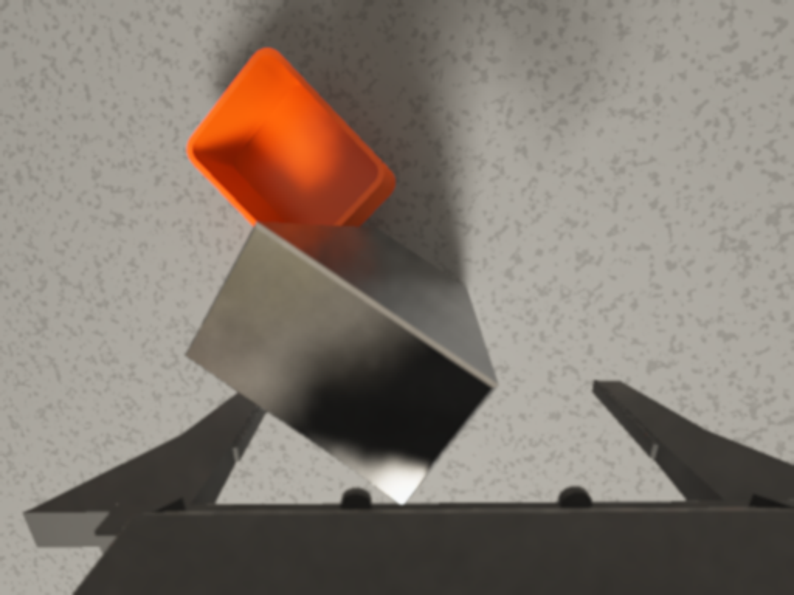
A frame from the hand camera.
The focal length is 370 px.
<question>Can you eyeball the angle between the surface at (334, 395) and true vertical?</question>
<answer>90°.</answer>
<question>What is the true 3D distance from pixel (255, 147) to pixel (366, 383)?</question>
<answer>6 in.</answer>
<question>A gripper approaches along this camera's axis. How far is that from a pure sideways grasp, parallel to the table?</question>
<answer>77°.</answer>
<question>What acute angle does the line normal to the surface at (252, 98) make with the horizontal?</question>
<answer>0°.</answer>
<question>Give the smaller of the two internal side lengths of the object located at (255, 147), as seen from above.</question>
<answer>2 in.</answer>
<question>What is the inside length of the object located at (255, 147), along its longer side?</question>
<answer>3 in.</answer>
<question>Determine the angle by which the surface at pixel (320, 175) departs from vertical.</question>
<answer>90°.</answer>
